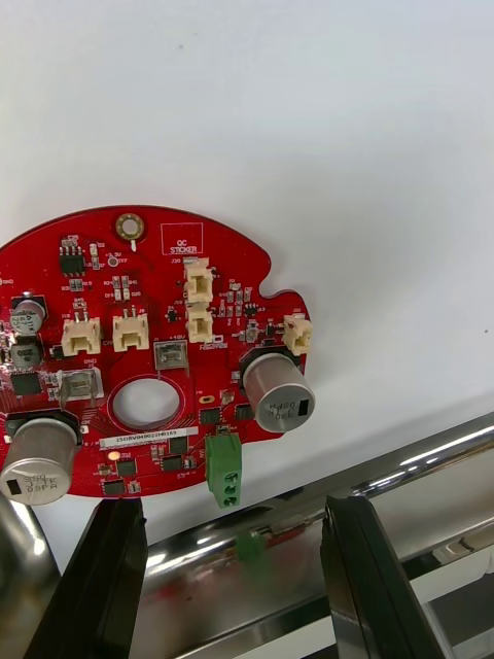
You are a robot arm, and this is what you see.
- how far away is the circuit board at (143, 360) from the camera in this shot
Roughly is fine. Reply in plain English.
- The camera sees the circuit board at (143, 360) at a depth of 4 inches.
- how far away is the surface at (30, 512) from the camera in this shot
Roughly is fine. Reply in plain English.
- The camera sees the surface at (30, 512) at a depth of 5 inches.
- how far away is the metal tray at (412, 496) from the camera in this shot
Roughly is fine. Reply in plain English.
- The camera sees the metal tray at (412, 496) at a depth of 5 inches.
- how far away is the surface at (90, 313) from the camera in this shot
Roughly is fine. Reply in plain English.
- The camera sees the surface at (90, 313) at a depth of 4 inches.
